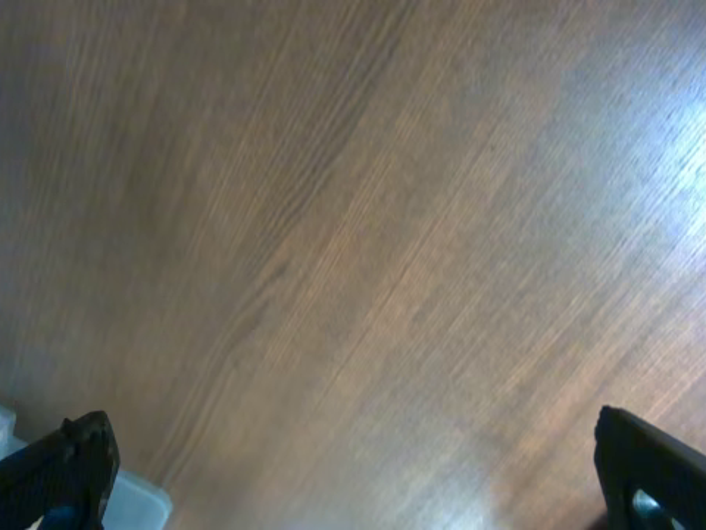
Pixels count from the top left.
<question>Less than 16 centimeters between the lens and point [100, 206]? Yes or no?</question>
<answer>no</answer>
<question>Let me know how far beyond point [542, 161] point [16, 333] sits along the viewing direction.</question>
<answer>10.9 centimeters</answer>
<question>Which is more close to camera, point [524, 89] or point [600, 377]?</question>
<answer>point [524, 89]</answer>
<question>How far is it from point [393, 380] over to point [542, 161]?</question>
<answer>18.8 centimeters</answer>
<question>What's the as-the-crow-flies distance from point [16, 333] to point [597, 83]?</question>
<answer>48.5 centimeters</answer>
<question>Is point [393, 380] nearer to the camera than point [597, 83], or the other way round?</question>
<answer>point [597, 83]</answer>
